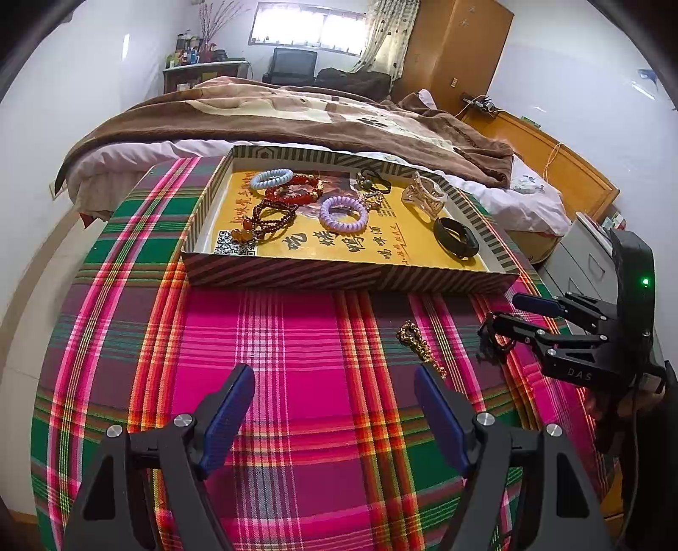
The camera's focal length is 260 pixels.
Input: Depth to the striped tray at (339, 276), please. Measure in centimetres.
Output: Depth: 19.3 cm.
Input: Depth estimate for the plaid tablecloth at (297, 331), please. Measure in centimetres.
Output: Depth: 17.7 cm.
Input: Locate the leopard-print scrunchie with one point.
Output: This image doesn't seem to have a leopard-print scrunchie in it.
